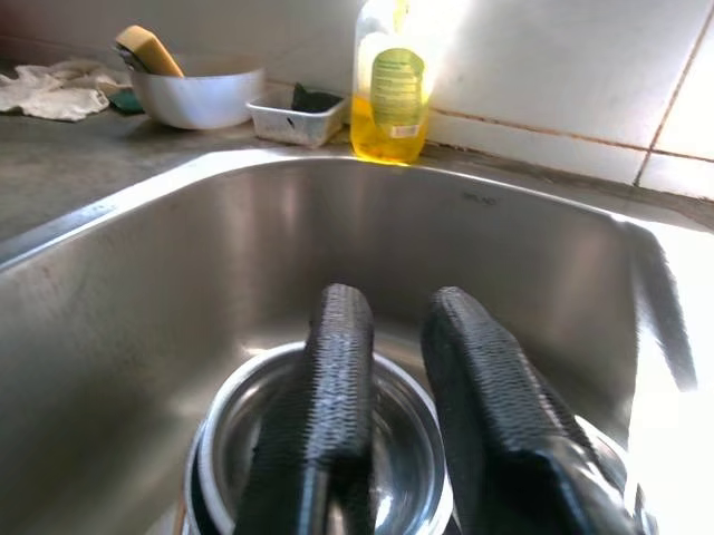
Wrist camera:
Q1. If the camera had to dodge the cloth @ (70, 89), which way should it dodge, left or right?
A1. right

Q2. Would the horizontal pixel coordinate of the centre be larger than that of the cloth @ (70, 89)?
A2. yes

